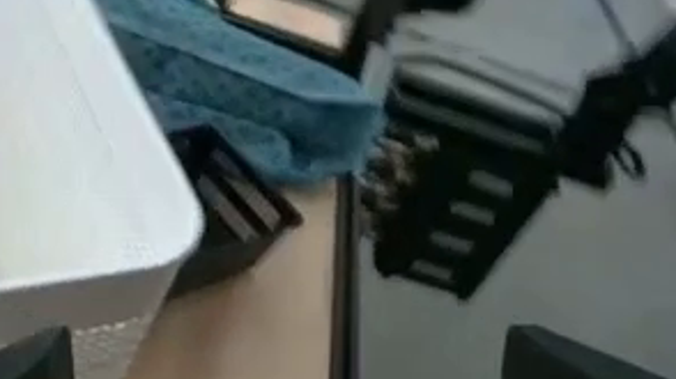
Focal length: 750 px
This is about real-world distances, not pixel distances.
Measure how far the point at 297,354 and the point at 513,28 are from each other.
2.78 metres

Checking: how far is the point at 417,214 from the point at 564,318?
1.30 metres

please estimate depth for the point at 440,304
1.83 metres

